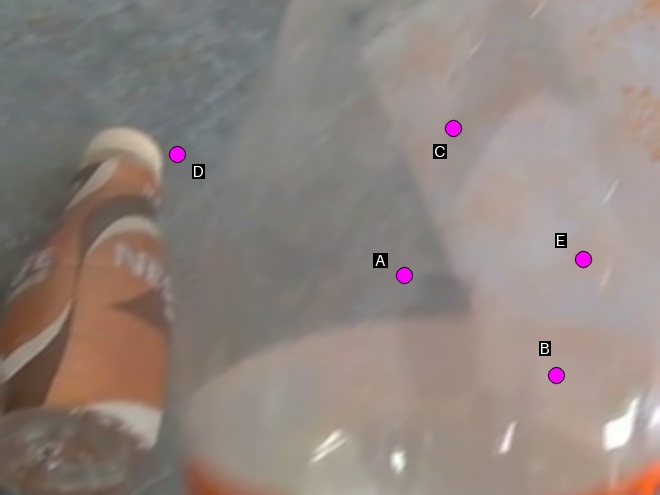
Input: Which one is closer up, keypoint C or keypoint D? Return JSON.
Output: {"value": "keypoint C"}
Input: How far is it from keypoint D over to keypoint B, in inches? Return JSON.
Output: {"value_in": 15.2}
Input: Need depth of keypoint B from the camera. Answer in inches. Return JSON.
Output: {"value_in": 3.7}
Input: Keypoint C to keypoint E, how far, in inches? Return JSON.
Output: {"value_in": 0.9}
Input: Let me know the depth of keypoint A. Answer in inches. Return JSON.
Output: {"value_in": 3.8}
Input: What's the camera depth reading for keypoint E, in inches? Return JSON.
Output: {"value_in": 4.0}
